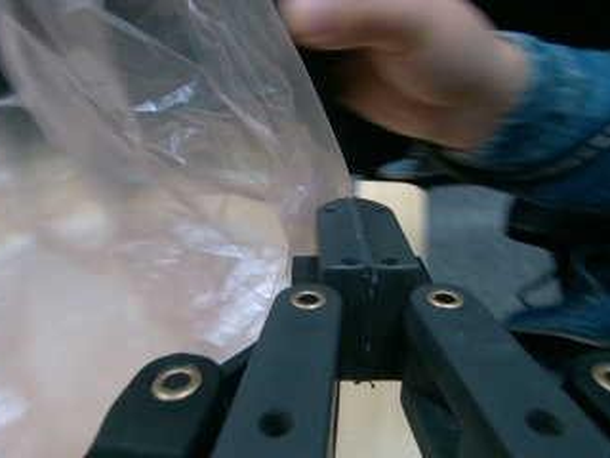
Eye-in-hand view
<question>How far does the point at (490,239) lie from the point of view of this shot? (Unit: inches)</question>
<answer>50.7in.</answer>
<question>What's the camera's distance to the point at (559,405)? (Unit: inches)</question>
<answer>It's roughly 2.0in from the lens.</answer>
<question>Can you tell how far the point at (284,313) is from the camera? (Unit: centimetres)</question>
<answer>It's 7.3cm away.</answer>
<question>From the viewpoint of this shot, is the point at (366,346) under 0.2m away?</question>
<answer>yes</answer>
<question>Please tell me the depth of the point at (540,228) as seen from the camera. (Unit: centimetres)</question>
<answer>Maybe 40.8cm.</answer>
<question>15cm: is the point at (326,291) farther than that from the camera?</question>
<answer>no</answer>
